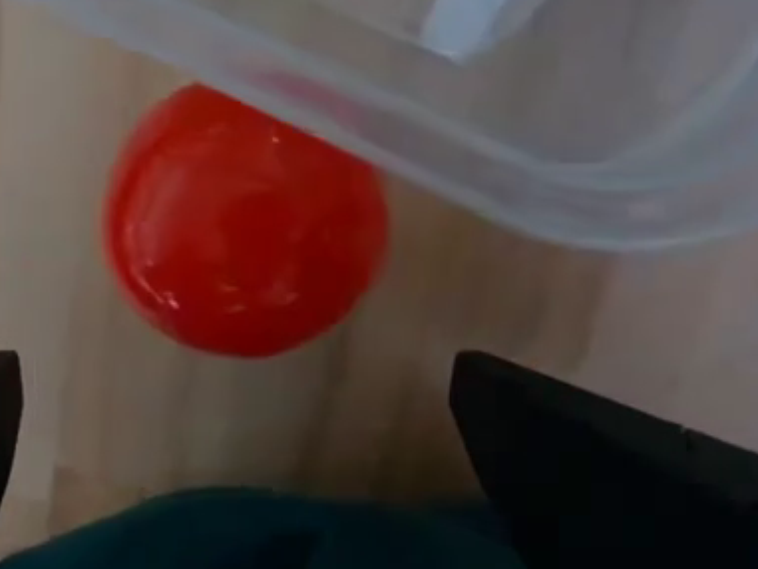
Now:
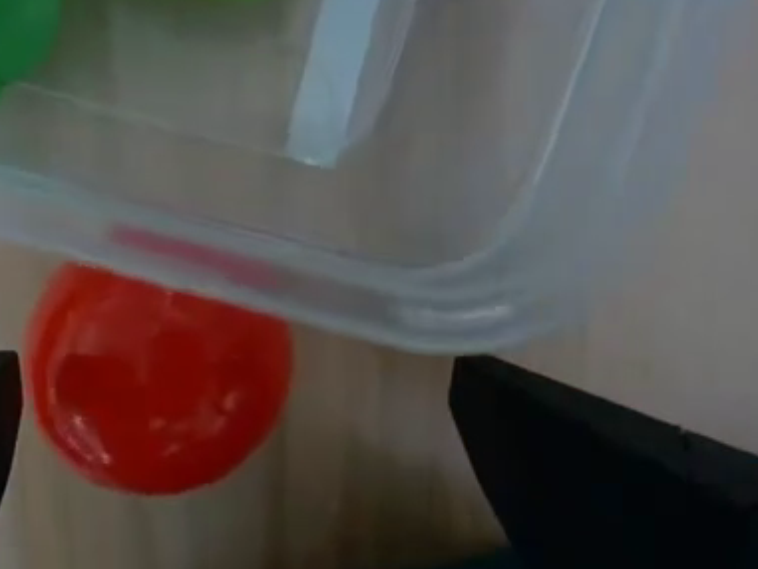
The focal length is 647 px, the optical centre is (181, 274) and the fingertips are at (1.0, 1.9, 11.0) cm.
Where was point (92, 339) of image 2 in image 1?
[176, 186]
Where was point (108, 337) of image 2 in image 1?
[192, 188]
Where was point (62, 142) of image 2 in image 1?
out of view
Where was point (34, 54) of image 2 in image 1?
out of view
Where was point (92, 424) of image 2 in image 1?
[163, 271]
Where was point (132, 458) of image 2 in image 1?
[197, 310]
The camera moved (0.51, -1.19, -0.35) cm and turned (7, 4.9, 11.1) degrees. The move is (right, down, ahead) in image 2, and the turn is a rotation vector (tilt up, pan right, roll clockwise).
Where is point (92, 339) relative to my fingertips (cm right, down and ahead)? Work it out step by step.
In image 1: (176, 186)
Lens distortion: small
Corrected for the turn = (176, 186) rotated by (-7, -4.9, -11.1) degrees = (112, 273)
Parallax in y = 273 - 339 = -66 px
Pixels from centre = 273 - 274 = -1 px
Depth = (focal length * move down - pixels from centre * move ahead) / parallax = (647 * (-1.19) - (-1) * (-0.35)) / (-66) = (-769.93 - 0.35) / (-66) = -770.28 / (-66) = 11.7 cm
Right of the camera = (x - centre x) * depth / focal length = (92 - 181) * 11.7 / 647 = -1.6 cm
Down from the camera = (y - centre y) * depth / focal length = (339 - 274) * 11.7 / 647 = 1.2 cm
Offset = (right, down, depth) - fingertips = (-1.6, 1.2, 11.7) - (1.0, 1.9, 11.0) = (-2.6, -0.7, 0.7) cm
Between the fingers? maybe
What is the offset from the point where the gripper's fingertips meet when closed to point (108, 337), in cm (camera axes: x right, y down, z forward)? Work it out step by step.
In image 1: (192, 188)
Lens distortion: small
Corrected for the turn = (192, 188) rotated by (-7, -4.9, -11.1) degrees = (128, 272)
Parallax in y = 272 - 337 = -65 px
Pixels from centre = 272 - 274 = -2 px
Depth = (focal length * move down - pixels from centre * move ahead) / parallax = (647 * (-1.19) - (-2) * (-0.35)) / (-65) = (-769.93 - 0.7) / (-65) = -770.63 / (-65) = 11.9 cm
Right of the camera = (x - centre x) * depth / focal length = (108 - 181) * 11.9 / 647 = -1.3 cm
Down from the camera = (y - centre y) * depth / focal length = (337 - 274) * 11.9 / 647 = 1.2 cm
Offset = (right, down, depth) - fingertips = (-1.3, 1.2, 11.9) - (1.0, 1.9, 11.0) = (-2.3, -0.7, 0.9) cm
Between the fingers? maybe
